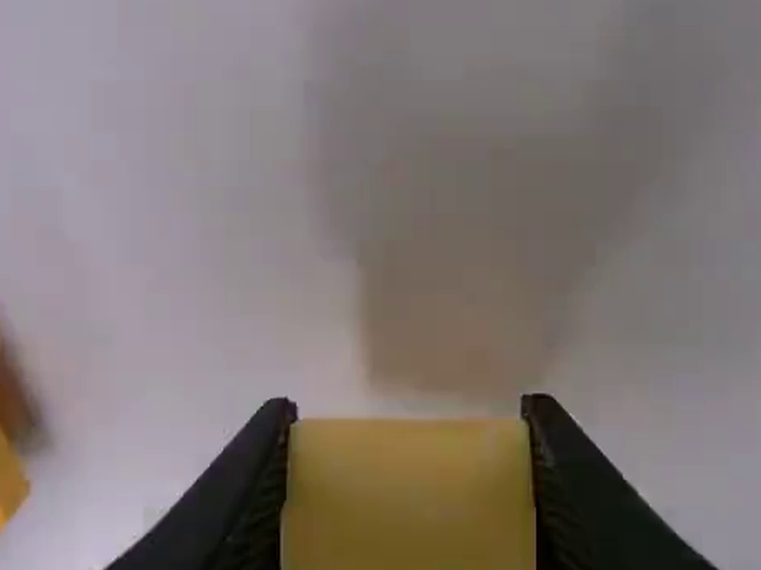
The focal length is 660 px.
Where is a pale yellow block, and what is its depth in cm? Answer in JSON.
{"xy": [397, 502], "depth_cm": 8.4}
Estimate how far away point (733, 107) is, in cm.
8.4
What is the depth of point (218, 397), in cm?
13.2
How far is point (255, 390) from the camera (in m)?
0.13
